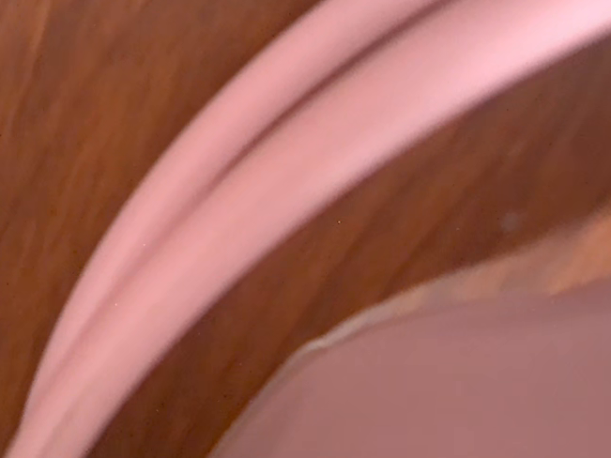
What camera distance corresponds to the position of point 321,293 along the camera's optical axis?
8.5 centimetres

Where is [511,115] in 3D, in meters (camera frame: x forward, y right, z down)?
(0.085, 0.022, -0.012)

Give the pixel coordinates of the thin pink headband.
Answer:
[279, 103]

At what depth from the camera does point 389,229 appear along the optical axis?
0.085m

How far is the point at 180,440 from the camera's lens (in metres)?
0.087

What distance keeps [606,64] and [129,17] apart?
0.054 m

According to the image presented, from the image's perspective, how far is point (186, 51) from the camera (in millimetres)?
68

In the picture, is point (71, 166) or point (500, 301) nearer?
point (71, 166)

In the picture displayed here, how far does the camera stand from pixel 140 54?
0.217ft

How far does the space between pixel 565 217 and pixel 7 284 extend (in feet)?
0.227

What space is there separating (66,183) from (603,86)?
6.2 cm

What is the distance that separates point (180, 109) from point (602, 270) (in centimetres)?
5.9

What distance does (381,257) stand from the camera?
8.6cm

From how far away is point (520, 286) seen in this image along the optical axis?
9.4 cm

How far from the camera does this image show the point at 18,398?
76 mm

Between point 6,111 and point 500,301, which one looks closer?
point 6,111

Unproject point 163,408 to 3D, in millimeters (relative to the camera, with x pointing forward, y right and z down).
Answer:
(84, -19, 23)
